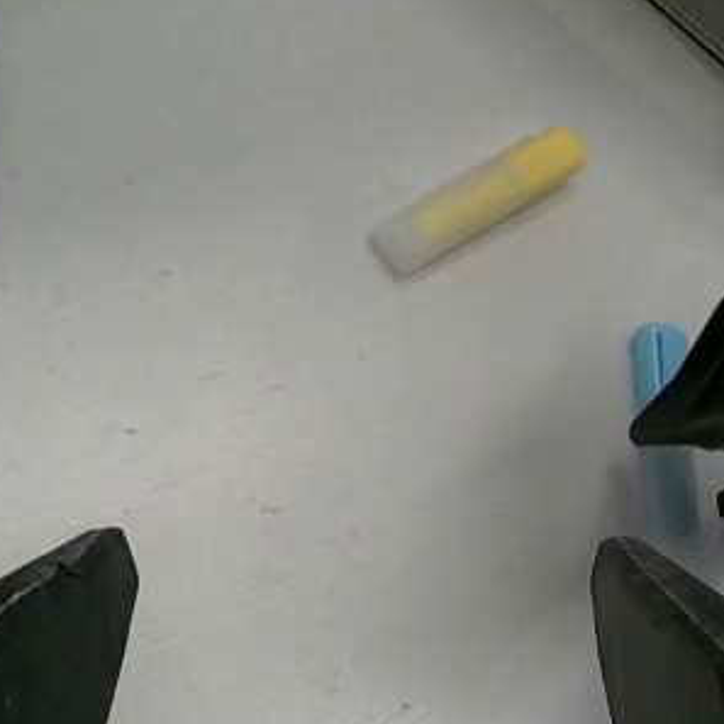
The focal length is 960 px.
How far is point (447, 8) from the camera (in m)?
0.454
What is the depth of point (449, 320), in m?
0.404
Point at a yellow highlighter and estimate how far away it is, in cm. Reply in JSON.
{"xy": [479, 203], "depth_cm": 41.3}
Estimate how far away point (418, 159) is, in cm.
42.1
